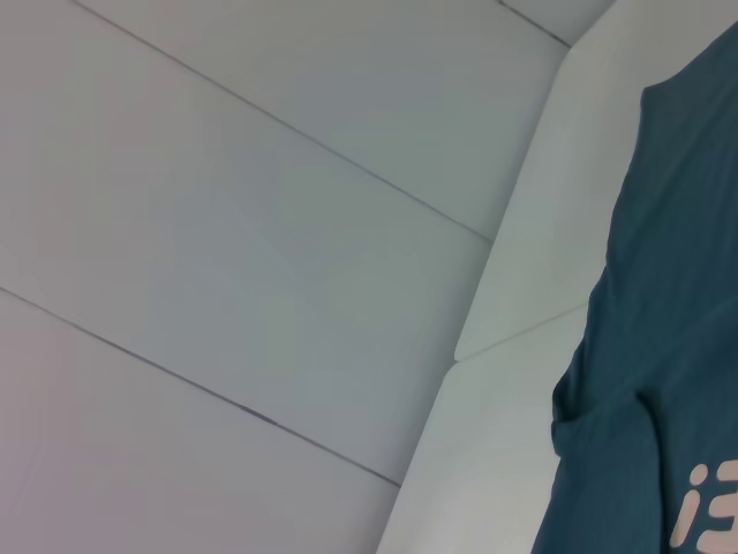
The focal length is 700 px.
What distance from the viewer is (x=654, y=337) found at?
0.539m

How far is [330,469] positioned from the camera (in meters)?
0.947

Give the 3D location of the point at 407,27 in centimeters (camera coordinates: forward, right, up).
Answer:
(114.3, 5.2, 41.2)

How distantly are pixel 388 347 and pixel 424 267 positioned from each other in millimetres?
140

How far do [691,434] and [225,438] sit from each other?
0.620 meters

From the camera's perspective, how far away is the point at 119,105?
3.156 feet

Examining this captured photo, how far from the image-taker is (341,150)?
105.9cm

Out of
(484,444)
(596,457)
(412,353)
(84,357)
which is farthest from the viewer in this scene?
(412,353)

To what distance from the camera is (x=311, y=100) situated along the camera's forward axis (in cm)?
106.0

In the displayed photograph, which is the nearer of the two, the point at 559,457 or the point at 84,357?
the point at 559,457

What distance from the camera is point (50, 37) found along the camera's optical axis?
95.1 centimetres

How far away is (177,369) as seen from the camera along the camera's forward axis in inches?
35.92

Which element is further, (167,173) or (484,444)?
(167,173)

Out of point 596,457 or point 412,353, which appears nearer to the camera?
point 596,457

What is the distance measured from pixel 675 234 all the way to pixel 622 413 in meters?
0.166

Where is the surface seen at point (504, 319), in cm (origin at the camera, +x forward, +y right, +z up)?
(87.0, 16.0, -4.8)

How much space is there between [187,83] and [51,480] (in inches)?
21.88

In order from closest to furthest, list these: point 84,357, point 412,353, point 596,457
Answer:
point 596,457
point 84,357
point 412,353

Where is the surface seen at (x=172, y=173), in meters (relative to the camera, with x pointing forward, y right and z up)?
(0.966, -0.280, 0.147)

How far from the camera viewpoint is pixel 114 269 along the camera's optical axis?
0.915 metres

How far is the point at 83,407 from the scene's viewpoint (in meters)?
0.868

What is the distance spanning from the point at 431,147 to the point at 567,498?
69.4cm

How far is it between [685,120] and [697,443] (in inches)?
13.78
